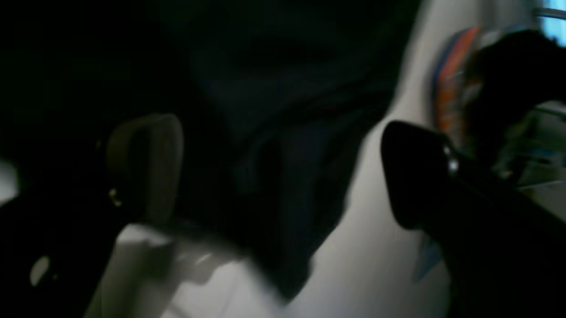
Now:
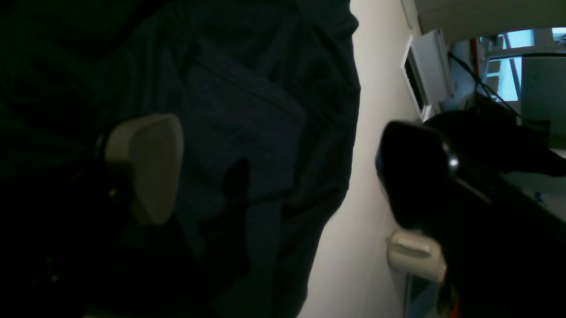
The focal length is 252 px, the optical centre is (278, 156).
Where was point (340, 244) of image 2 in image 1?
[376, 166]
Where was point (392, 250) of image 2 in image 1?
hidden
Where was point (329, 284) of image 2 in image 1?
[360, 206]
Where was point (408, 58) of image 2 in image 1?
out of view
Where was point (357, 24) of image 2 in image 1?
out of view
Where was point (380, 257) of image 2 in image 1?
hidden
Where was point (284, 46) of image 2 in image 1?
out of view
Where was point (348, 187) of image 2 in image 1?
[393, 103]
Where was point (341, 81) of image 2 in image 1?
out of view
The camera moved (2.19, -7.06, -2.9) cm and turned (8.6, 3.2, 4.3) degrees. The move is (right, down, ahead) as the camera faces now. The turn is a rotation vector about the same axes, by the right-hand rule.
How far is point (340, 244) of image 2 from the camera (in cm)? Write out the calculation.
Same point in image 1: (376, 166)
Lens distortion: small
Without the rotation = (376, 166) rotated by (-8.6, -3.2, -4.3) degrees = (363, 197)
Shift in y = 197 - 244 = -47 px
Pixels from centre = 197 - 156 = 41 px
Depth = (focal length * move down - pixels from centre * move ahead) / shift = (252 * (-7.06) - 41 * (-2.9)) / (-47) = (-1779.12 - (-118.9)) / (-47) = -1660.22 / (-47) = 35.3 cm
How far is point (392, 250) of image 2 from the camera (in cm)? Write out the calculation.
Same point in image 1: hidden, so can't triangulate
Depth by eye ~ 48.8 cm
